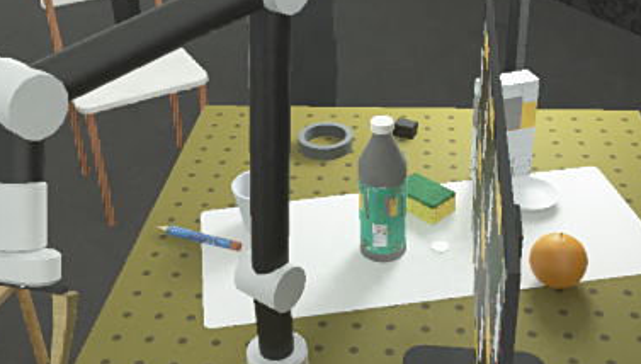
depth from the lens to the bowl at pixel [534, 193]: 1.3 metres
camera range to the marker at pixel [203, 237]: 1.3 metres
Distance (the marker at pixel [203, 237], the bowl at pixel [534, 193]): 0.5 metres
